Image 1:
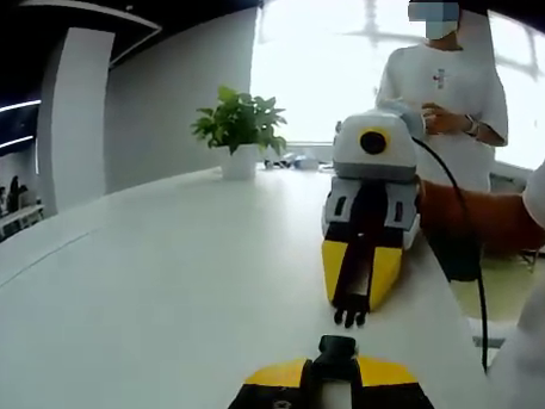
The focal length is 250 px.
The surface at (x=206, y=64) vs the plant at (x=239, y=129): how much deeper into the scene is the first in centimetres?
About 147.5 cm
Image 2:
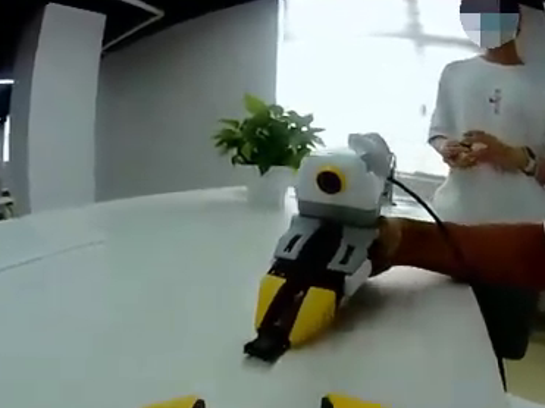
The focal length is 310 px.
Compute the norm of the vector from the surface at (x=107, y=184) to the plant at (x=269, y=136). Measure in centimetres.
About 301.3 cm
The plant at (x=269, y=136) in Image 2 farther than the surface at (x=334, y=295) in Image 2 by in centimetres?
About 74.8 cm
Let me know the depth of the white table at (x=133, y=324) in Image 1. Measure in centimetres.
About 15.6 cm
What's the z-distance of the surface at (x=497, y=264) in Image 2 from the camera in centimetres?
About 30.3 cm
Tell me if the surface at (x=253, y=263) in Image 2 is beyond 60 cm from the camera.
No
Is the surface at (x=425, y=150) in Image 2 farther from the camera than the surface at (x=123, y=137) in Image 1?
No
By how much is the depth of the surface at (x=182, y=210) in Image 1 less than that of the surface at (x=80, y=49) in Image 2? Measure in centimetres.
153.0 cm
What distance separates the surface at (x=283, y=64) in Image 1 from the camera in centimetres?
About 223.7 cm
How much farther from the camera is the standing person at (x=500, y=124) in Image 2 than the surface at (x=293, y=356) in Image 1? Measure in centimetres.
56.0 cm
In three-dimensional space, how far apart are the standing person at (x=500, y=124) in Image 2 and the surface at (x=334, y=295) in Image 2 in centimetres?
About 82.0 cm
